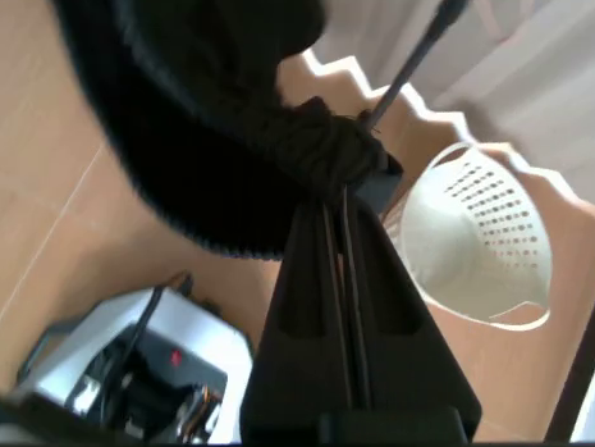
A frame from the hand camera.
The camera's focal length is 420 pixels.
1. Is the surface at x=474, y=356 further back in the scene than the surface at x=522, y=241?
Yes.
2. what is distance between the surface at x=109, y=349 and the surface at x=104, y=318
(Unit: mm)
Around 82 mm.
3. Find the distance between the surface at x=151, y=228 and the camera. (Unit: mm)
I'd estimate 1227 mm.
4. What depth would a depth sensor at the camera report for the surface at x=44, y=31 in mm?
Close to 1268 mm.
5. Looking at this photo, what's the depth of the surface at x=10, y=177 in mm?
I'd say 1199 mm.
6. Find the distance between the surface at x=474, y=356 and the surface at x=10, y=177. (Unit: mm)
1458 mm
